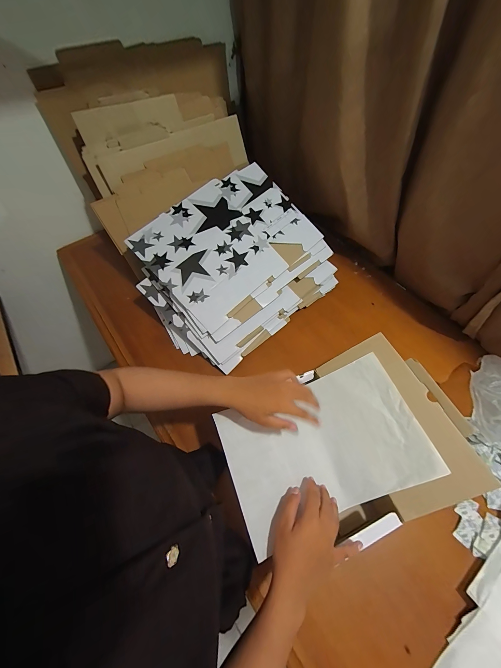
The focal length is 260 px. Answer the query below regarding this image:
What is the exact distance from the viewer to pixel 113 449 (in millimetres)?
242

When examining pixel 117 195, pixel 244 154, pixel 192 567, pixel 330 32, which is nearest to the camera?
pixel 192 567

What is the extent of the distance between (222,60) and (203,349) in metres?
0.827

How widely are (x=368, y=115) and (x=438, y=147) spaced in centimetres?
15.6

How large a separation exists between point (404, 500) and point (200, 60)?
1.134 m

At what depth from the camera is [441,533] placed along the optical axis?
18.65 inches

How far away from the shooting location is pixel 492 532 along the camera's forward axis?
1.526ft

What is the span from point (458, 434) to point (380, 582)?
0.292m

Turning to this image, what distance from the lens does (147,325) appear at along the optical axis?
707mm

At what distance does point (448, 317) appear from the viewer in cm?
70.2

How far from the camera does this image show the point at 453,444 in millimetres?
398

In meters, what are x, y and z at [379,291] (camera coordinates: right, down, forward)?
(0.385, -0.127, 0.770)

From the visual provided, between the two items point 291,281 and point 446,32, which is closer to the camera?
point 446,32

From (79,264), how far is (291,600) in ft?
3.070

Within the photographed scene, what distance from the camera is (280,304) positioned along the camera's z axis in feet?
2.215

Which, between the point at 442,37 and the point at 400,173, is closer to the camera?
the point at 442,37

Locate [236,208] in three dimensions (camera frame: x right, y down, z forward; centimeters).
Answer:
(-3.8, -33.5, 69.3)

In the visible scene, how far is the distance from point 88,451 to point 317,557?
0.324 metres

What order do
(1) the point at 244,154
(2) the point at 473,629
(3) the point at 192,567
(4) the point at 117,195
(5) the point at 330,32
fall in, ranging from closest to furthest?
(3) the point at 192,567
(2) the point at 473,629
(5) the point at 330,32
(4) the point at 117,195
(1) the point at 244,154

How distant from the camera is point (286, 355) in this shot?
661 mm

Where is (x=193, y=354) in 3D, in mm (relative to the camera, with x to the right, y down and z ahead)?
(-146, 54, 661)

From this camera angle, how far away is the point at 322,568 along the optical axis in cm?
34.0

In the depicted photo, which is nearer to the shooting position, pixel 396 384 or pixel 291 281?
pixel 396 384
